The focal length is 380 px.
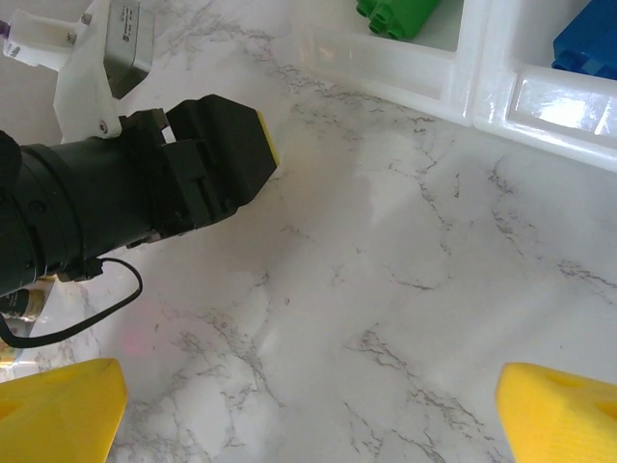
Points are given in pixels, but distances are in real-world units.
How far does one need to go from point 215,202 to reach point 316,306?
8.3 centimetres

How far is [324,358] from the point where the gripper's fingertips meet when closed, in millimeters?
123

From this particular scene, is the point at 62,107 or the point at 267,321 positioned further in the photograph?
the point at 267,321

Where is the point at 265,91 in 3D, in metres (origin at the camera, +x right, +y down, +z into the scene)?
(-0.034, -0.113, 0.299)

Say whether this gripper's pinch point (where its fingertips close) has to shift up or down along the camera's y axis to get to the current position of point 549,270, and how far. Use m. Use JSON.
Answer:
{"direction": "up", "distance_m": 0.021}

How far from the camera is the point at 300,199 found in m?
0.25

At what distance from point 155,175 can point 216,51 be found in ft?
0.74

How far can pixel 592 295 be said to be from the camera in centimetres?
14.8

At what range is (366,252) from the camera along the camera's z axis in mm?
212

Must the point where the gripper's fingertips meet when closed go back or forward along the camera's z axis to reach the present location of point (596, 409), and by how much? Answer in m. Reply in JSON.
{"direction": "back", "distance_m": 0.026}

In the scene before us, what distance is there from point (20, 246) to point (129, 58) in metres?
0.11

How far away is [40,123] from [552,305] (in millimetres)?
670

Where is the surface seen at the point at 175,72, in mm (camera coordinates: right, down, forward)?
(-138, -169, 393)

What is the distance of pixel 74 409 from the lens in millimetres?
76

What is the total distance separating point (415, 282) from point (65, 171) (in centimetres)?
17.0

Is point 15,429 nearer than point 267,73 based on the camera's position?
Yes

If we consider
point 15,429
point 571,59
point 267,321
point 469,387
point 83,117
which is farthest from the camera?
point 267,321

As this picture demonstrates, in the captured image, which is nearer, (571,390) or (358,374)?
(571,390)

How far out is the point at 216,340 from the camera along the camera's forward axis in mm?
263

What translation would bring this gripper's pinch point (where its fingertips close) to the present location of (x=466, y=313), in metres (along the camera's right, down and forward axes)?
(0.072, 0.000, 0.081)

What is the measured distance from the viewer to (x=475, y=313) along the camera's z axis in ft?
0.56

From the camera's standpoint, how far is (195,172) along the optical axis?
0.18 meters

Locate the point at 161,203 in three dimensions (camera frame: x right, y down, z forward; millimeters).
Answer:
(-73, -16, 189)

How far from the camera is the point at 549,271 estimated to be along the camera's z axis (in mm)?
158

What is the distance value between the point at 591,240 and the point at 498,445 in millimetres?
92

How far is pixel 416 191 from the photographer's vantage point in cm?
20.3

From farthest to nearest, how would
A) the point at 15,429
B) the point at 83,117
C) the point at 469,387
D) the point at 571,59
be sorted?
the point at 83,117
the point at 469,387
the point at 571,59
the point at 15,429
